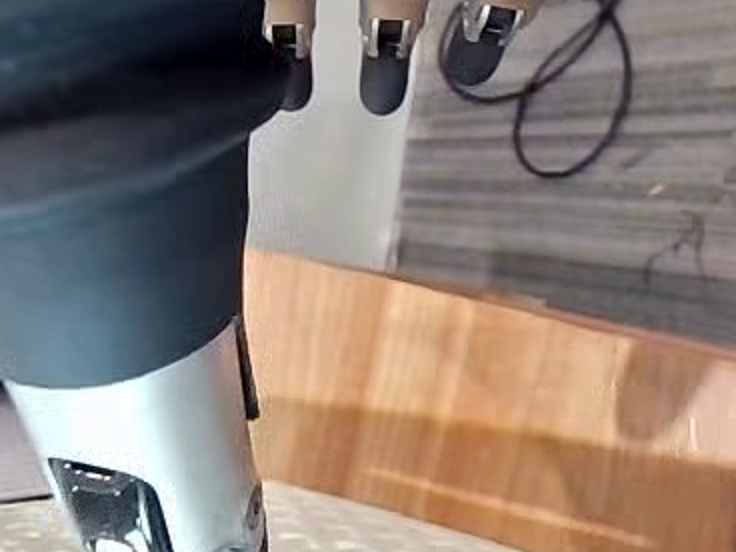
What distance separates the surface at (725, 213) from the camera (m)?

0.556

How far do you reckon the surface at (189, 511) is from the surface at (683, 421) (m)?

0.141

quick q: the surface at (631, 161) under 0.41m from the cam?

no

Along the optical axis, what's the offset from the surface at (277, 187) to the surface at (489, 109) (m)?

0.094

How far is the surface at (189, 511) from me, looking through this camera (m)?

0.062

